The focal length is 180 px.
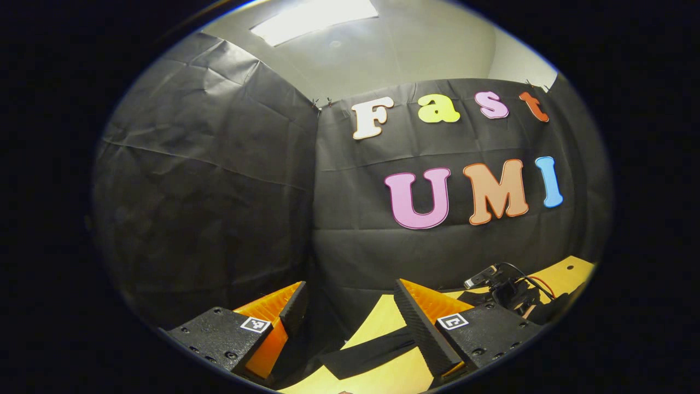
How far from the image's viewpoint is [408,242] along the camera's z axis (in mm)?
725

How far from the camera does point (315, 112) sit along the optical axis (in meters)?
1.046

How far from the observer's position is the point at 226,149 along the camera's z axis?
40.4cm

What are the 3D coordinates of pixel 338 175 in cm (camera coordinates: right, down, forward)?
(-6.4, -14.7, 94.7)

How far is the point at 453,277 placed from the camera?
614 millimetres

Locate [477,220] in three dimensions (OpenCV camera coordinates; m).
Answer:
(0.554, 0.108, 0.602)

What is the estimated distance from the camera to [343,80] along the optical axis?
1.637m

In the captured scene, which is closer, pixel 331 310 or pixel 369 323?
pixel 369 323

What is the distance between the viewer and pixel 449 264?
0.632 m

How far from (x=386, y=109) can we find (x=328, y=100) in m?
0.492

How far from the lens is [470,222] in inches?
24.20

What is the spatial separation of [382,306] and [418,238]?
362 millimetres

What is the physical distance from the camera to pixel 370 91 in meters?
0.938

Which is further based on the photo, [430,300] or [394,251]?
[394,251]

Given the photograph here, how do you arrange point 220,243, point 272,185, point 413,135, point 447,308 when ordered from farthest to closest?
point 413,135
point 272,185
point 220,243
point 447,308

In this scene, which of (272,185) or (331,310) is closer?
(272,185)

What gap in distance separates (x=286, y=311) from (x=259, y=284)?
49.8cm

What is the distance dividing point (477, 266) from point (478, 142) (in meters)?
0.655

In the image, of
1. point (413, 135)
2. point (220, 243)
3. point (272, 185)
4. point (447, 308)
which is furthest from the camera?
point (413, 135)

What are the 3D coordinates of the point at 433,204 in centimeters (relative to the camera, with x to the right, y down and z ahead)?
(36.9, 2.8, 70.3)

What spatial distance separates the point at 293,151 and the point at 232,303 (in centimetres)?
76.1

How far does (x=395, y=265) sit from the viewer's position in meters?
0.731

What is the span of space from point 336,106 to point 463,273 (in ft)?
4.416
